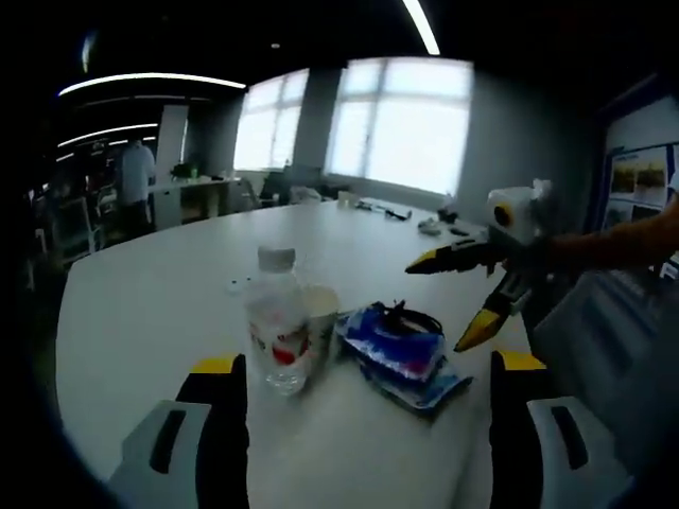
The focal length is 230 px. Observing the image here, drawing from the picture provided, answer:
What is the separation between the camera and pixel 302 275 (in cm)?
50.4

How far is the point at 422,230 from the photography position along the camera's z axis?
43.67 inches

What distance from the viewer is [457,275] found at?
0.644 m

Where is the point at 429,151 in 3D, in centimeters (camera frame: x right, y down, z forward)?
(75.5, -124.6, 223.9)

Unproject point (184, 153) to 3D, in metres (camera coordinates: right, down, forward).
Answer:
(-4.509, -2.747, 3.842)

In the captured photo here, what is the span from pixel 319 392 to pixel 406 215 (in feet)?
4.366

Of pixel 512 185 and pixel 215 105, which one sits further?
pixel 215 105

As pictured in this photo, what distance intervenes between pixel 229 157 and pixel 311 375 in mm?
4765

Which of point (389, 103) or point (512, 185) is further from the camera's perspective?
point (389, 103)

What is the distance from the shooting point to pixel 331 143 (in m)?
2.716

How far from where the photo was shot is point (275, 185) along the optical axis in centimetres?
248.0

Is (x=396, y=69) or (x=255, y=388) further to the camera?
(x=396, y=69)

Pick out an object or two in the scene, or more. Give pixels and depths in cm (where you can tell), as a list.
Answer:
- clear water bottle (274,321)
- blue snack packet (394,348): 28.2 cm
- black cable coil (410,319)
- white table (160,308)
- paper cup (321,317): 25.0 cm

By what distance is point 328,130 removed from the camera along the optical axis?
2.669 m

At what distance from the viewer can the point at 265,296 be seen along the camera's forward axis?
0.171 meters

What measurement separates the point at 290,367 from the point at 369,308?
19.1 centimetres

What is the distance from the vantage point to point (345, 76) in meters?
2.329

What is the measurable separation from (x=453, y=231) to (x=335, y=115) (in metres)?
2.412
